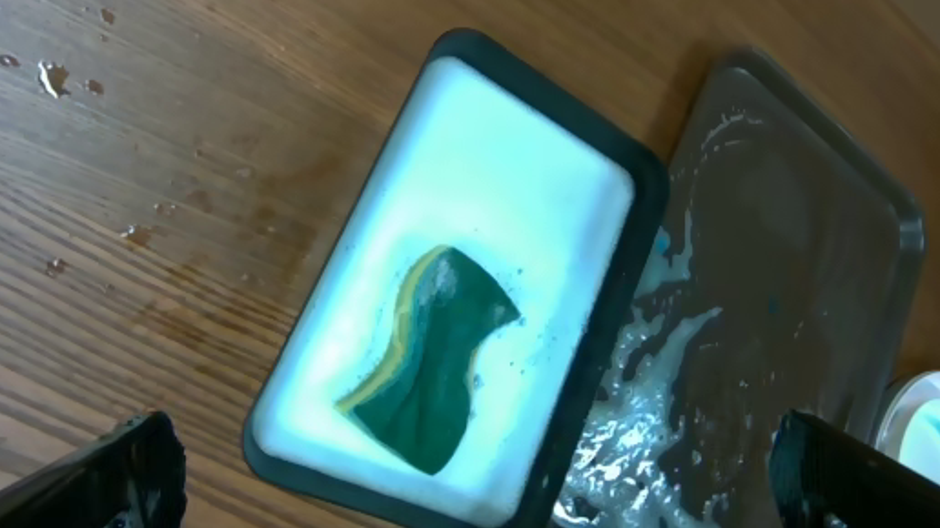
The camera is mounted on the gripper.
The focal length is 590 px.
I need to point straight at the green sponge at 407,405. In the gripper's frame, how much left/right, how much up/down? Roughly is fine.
Left by 4 centimeters, then down by 17 centimeters
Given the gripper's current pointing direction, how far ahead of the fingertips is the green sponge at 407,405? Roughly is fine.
Approximately 19 centimeters
